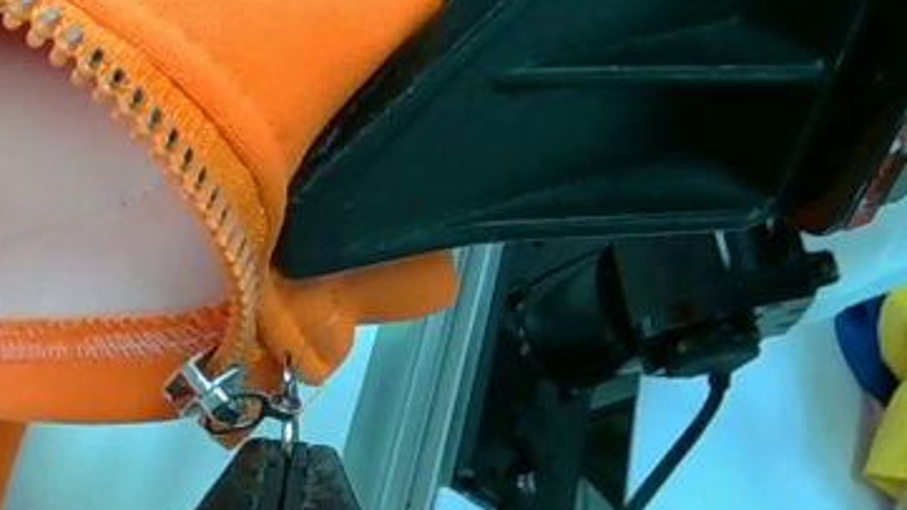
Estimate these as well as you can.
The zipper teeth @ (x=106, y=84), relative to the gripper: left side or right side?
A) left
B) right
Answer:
A
